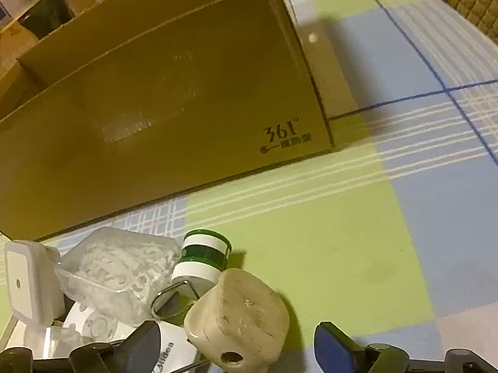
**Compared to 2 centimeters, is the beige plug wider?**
Yes.

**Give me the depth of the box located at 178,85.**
20.7 centimeters.

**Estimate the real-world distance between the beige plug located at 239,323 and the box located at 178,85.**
14.1 centimeters.

